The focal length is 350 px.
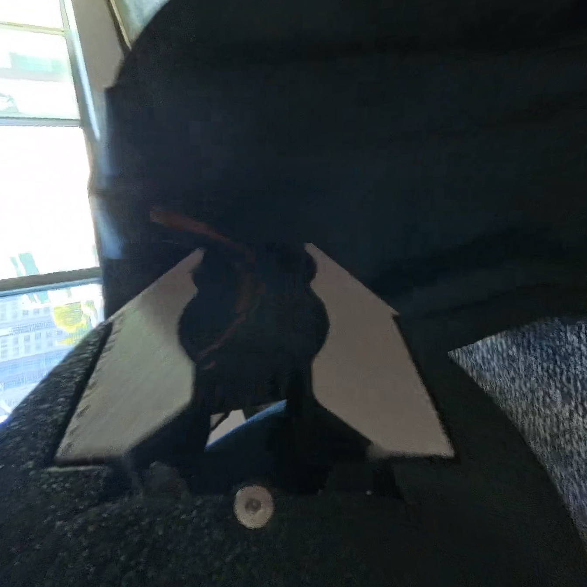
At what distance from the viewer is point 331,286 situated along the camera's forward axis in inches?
4.24

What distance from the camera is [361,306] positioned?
3.96 inches

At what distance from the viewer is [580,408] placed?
1.382ft

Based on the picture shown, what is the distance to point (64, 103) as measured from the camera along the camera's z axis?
2.14m

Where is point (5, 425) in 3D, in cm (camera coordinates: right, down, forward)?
(-5.5, 2.5, 6.2)

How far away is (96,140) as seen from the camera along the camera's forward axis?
1.94m

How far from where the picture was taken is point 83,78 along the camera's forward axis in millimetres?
2124

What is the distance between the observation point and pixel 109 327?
3.39 inches

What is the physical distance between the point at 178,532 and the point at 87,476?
20 millimetres

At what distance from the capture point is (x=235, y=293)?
142 mm

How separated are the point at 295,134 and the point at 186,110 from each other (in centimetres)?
3.7

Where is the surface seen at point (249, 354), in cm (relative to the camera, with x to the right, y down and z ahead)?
(-2.1, 2.7, 15.6)

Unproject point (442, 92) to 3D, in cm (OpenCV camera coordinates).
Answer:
(5.5, -7.6, 13.7)

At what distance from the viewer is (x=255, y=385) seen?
0.16 m

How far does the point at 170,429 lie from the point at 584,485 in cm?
53.4
